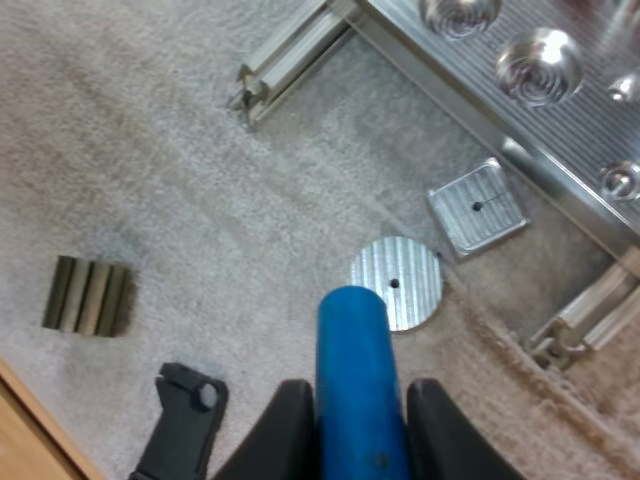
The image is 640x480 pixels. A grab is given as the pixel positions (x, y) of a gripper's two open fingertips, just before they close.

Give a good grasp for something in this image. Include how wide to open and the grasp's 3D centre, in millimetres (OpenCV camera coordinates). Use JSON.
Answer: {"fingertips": [[78, 363], [117, 237]], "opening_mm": 76, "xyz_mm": [-134, 29, 359]}

